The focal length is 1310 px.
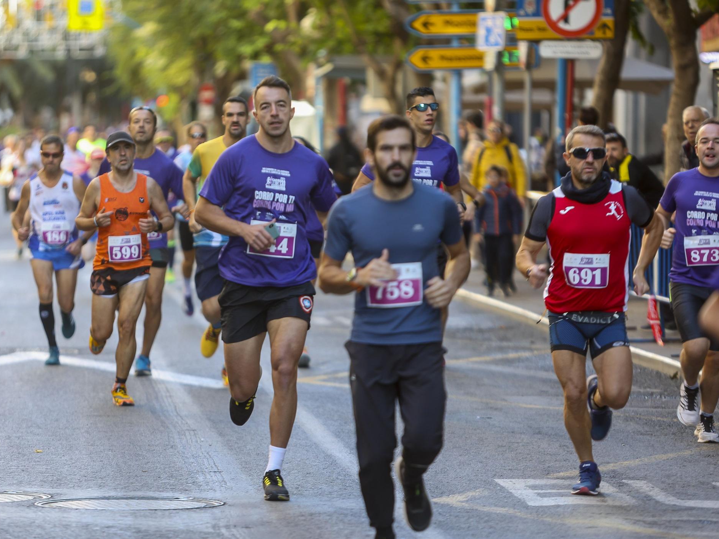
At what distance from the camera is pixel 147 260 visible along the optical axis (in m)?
9.55

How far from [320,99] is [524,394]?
2112 centimetres

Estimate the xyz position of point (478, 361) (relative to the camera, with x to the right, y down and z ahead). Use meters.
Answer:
(1.05, 0.81, 11.53)

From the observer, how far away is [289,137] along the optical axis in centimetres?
693

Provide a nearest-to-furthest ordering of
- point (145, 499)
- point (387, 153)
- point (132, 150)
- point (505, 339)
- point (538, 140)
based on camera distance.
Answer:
point (387, 153) → point (145, 499) → point (132, 150) → point (505, 339) → point (538, 140)

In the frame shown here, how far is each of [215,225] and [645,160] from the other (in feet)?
36.2

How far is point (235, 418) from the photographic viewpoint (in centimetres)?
715

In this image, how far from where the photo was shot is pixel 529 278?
20.8 feet

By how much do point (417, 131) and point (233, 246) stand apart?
9.40 ft

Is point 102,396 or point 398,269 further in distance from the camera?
point 102,396

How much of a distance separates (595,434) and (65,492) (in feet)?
9.14

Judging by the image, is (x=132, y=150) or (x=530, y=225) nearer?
(x=530, y=225)

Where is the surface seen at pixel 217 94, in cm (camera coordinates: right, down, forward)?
(-508, -623, 4665)

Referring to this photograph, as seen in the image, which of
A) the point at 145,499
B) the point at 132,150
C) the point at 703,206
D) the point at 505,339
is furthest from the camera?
the point at 505,339

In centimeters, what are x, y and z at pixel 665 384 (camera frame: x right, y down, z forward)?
(241, 91, 1032)

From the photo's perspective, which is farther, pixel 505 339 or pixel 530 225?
pixel 505 339

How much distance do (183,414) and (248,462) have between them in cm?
162

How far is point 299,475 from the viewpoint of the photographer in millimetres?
7054

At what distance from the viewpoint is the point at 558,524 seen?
600cm

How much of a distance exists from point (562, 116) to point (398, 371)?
1179cm

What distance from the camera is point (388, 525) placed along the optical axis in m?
5.44

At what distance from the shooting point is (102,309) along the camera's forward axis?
30.9 ft

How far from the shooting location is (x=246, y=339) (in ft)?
22.5
